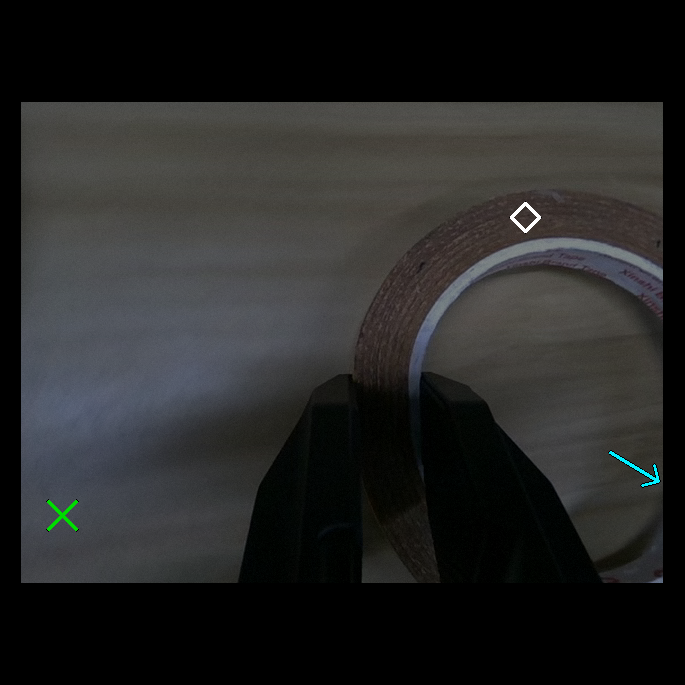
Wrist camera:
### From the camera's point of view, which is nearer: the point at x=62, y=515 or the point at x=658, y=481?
the point at x=62, y=515

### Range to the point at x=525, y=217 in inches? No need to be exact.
around 4 in

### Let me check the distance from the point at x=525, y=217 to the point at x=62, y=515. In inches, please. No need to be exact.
around 5 in

